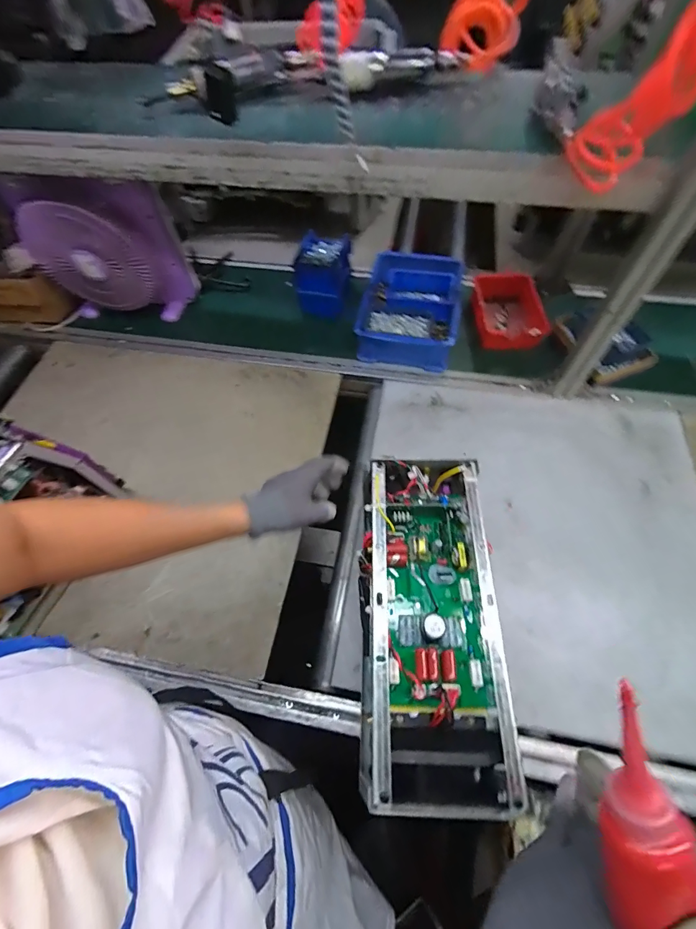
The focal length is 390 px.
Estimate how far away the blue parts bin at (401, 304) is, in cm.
91.8
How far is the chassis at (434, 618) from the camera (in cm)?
41.1
